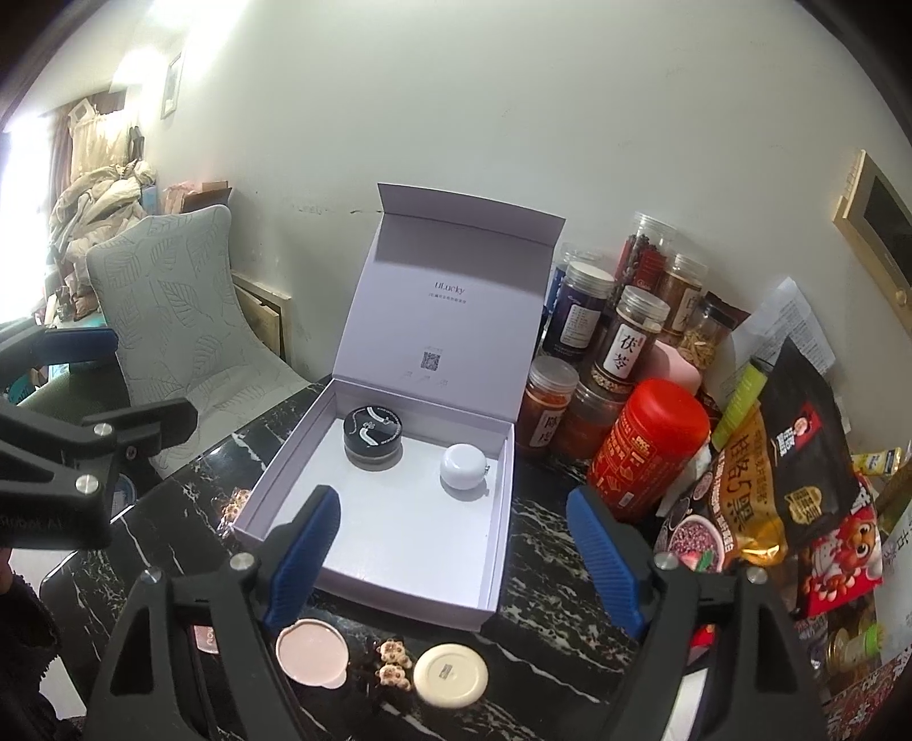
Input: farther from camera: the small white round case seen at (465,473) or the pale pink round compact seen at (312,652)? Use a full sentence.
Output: Ranking the small white round case seen at (465,473) and the pale pink round compact seen at (312,652) by depth, the farther comes out as the small white round case.
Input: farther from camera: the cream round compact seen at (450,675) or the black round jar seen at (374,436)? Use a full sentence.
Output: Ranking the cream round compact seen at (450,675) and the black round jar seen at (374,436) by depth, the farther comes out as the black round jar.
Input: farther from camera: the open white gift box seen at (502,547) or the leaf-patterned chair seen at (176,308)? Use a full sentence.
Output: Ranking the open white gift box seen at (502,547) and the leaf-patterned chair seen at (176,308) by depth, the farther comes out as the leaf-patterned chair.
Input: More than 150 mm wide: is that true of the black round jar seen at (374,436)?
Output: nope
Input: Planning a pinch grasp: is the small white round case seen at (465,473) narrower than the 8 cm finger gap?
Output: yep
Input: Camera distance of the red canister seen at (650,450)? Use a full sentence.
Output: The red canister seen at (650,450) lies at roughly 12.2 in from the camera.
